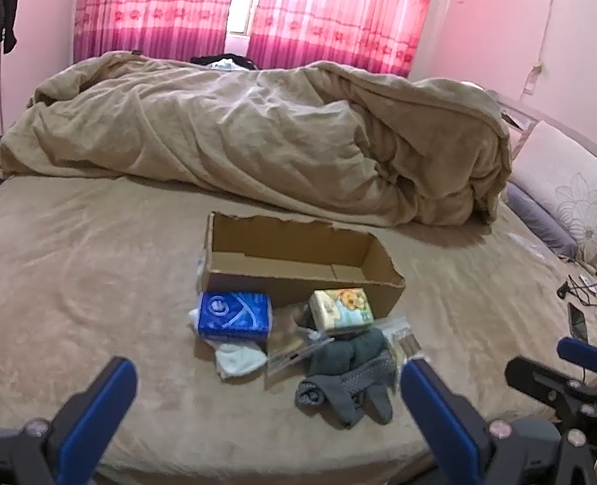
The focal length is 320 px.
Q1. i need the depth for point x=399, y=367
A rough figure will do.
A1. 35 centimetres

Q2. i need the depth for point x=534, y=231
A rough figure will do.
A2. 110 centimetres

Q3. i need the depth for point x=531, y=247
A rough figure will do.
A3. 89 centimetres

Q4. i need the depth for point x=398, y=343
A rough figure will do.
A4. 36 centimetres

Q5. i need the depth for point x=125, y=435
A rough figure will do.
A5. 23 centimetres

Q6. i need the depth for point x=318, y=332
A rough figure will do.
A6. 33 centimetres

